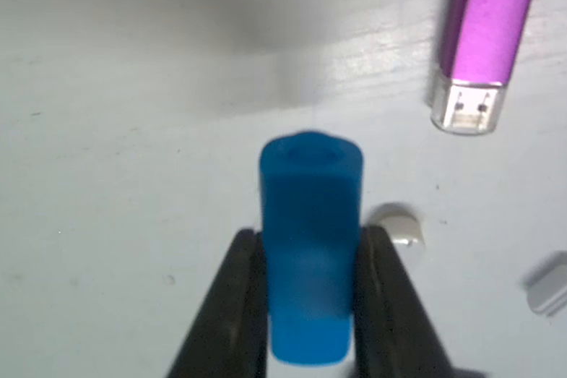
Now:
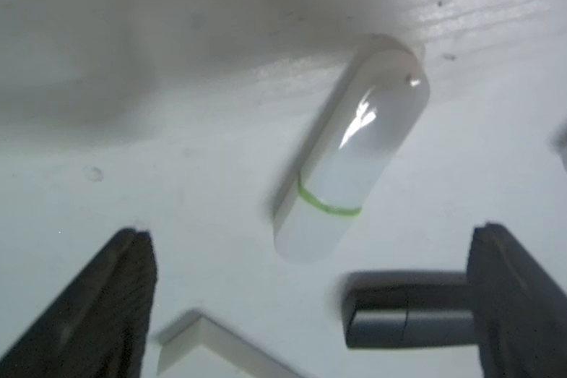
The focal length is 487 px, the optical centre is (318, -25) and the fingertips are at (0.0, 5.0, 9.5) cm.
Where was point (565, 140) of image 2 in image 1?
[531, 282]
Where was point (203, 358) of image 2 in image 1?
out of view
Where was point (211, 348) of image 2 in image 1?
out of view
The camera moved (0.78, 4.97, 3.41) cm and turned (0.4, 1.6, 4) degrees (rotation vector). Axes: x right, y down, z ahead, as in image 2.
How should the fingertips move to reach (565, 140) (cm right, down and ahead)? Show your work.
Same point in image 1: (531, 282)
Lens distortion: small, but non-square pixels can throw off triangulation
Depth ≈ 12.4 cm
Right of the camera ≈ 6.3 cm
Down from the camera ≈ 3.9 cm
Offset = (right, down, depth) - fingertips = (6.3, 3.9, 12.4) - (0.0, 5.0, 9.5) = (6.3, -1.1, 2.9) cm
Between the fingers? no
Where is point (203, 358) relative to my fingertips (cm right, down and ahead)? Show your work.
Same point in image 1: out of view, so can't triangulate
Depth ≈ 13.3 cm
Right of the camera ≈ -3.1 cm
Down from the camera ≈ 9.8 cm
Offset = (right, down, depth) - fingertips = (-3.1, 9.8, 13.3) - (0.0, 5.0, 9.5) = (-3.1, 4.8, 3.8) cm
Between the fingers? no
